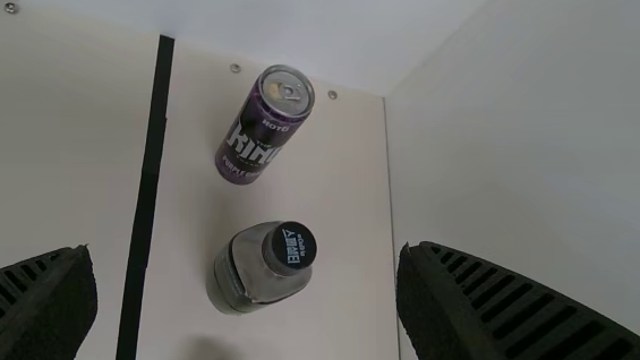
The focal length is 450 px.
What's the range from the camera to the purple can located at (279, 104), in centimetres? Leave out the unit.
39.2
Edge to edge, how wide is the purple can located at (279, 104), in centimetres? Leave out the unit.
5.1
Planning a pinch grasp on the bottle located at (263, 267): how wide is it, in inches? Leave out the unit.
2.5
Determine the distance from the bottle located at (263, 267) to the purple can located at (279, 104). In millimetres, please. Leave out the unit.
147
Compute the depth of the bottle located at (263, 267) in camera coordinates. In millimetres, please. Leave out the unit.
349
